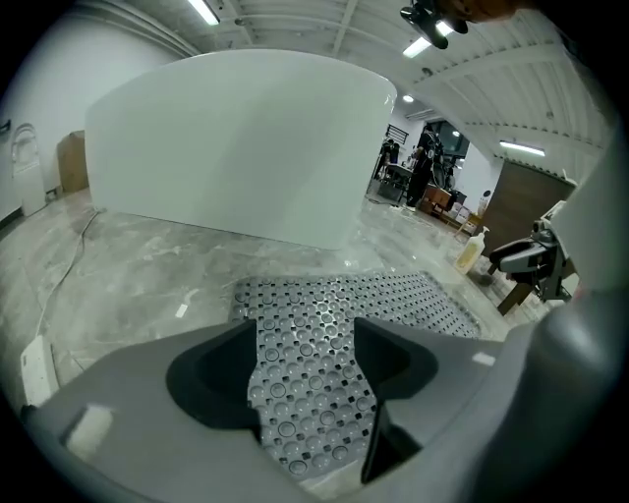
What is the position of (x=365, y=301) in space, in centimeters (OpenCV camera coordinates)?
(13.5, 13.0, 34.3)

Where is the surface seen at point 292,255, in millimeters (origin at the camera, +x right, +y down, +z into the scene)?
(-54, 22, 448)

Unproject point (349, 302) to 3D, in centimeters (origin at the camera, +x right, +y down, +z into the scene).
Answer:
(9.2, 12.6, 33.1)

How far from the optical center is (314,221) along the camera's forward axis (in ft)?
1.534

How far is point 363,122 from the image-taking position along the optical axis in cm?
31.2

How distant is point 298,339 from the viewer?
233 mm

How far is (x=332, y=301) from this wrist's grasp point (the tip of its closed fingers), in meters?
0.229

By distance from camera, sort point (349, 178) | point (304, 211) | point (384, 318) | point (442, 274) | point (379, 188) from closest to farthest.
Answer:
point (384, 318)
point (349, 178)
point (304, 211)
point (442, 274)
point (379, 188)

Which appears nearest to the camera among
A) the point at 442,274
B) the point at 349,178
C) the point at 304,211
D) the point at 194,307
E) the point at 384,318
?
the point at 194,307

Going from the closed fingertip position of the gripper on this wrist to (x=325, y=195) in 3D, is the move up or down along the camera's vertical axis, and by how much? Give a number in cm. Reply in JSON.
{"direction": "up", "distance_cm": 21.2}

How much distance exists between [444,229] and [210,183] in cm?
317.9

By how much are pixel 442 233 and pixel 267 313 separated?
234.9 cm

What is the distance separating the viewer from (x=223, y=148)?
1.092ft

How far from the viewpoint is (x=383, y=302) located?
351mm

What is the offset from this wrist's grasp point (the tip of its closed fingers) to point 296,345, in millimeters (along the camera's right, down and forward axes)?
(-31, 110, 113)

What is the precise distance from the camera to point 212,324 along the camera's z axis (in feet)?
0.708

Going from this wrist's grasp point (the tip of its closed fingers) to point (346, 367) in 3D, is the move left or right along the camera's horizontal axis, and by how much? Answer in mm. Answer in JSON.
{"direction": "right", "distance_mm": 52}

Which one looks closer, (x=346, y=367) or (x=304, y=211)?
(x=346, y=367)

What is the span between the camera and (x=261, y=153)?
0.351m

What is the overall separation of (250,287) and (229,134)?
40.4 cm

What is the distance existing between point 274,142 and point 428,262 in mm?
859

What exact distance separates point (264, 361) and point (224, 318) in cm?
10.6

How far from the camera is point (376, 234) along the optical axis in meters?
0.804

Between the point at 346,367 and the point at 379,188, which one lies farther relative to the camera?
the point at 379,188

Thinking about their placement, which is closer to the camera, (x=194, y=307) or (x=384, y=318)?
(x=194, y=307)

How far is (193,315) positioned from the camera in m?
0.216

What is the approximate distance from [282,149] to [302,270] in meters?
0.331
